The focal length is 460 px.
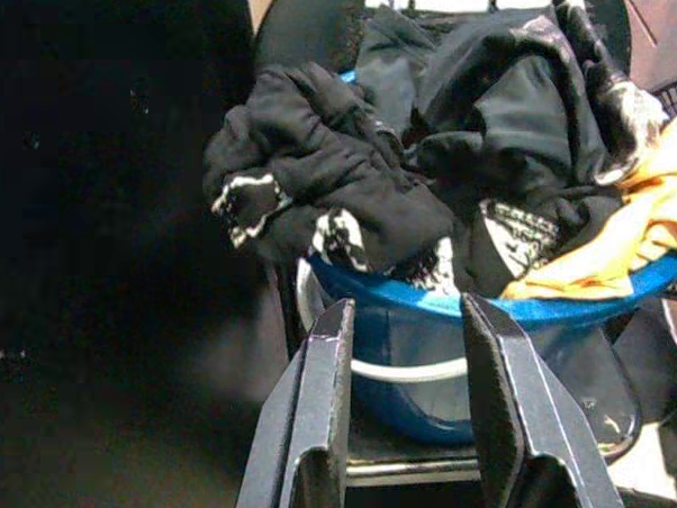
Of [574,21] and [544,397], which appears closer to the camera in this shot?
[544,397]

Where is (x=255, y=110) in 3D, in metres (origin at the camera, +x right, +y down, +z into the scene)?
(-0.045, -0.078, 0.251)

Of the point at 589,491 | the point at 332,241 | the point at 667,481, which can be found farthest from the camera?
the point at 667,481

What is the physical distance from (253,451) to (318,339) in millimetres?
24

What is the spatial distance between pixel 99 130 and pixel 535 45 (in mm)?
278

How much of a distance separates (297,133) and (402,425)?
33.6 cm

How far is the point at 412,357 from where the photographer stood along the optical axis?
0.942ft

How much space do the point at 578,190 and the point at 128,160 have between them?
11.90 inches

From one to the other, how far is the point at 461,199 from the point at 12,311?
27.5 centimetres

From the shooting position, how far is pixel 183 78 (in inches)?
15.38

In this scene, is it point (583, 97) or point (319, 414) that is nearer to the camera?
point (319, 414)

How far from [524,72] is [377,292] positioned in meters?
0.156

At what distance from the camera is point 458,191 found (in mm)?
303

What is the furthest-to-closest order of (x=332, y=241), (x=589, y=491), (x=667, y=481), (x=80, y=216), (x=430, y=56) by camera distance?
(x=667, y=481) > (x=430, y=56) > (x=80, y=216) > (x=332, y=241) > (x=589, y=491)

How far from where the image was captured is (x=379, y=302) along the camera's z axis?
0.252 meters

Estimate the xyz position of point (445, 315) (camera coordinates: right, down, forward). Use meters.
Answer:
(0.056, 0.032, 0.236)

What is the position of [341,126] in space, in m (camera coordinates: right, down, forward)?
(0.002, -0.079, 0.283)

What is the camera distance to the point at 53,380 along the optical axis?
29.2 cm

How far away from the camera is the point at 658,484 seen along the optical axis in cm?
76.0

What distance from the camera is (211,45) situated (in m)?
0.425

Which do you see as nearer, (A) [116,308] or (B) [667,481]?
(A) [116,308]

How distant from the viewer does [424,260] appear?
28.0 centimetres

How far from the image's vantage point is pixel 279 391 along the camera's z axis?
7.8cm
